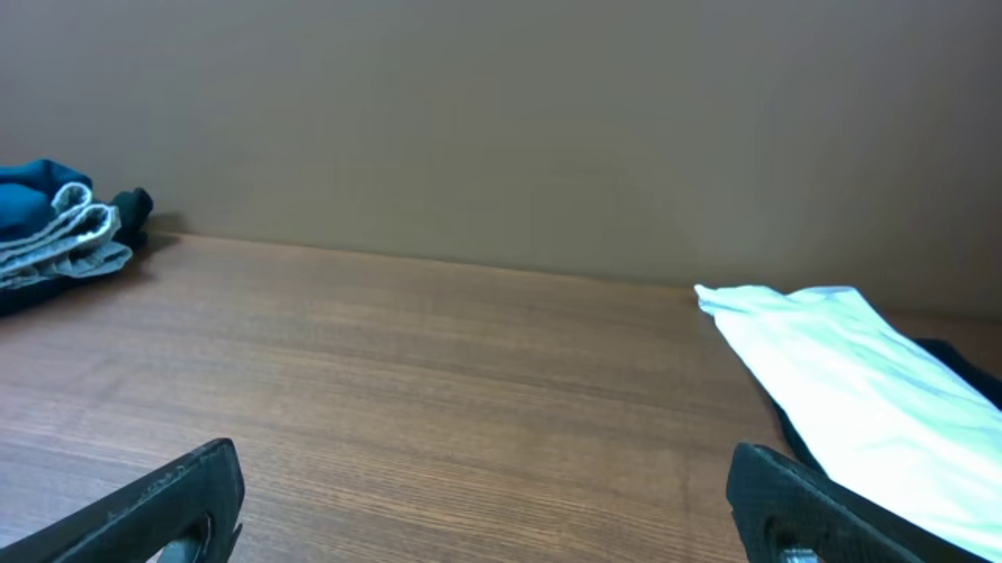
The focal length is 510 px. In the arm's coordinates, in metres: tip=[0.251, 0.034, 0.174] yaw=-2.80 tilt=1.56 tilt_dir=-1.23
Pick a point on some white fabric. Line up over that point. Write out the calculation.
White fabric: at (899, 429)
Spot straight below the gripper: below the picture
Error right in the picture ≈ 0.294 m
Error up in the picture ≈ 0.211 m
Picture right, in the arm's axes = (cos(yaw), sin(yaw)) = (cos(-2.80), sin(-2.80)) = (-0.942, -0.335)
Picture up, in the arm's axes = (-sin(yaw), cos(yaw)) = (0.335, -0.942)
Move = error right × picture right + error up × picture up = 0.294 × (-0.942, -0.335) + 0.211 × (0.335, -0.942) = (-0.206, -0.297) m
New position = tip + move = (0.251, 0.034) + (-0.206, -0.297) = (0.045, -0.263) m
Distance to move = √((-0.206)² + (-0.297)²) = 0.361 m
Lined up before the move (within 0.02 m)? 0.361 ≥ 0.02, so no
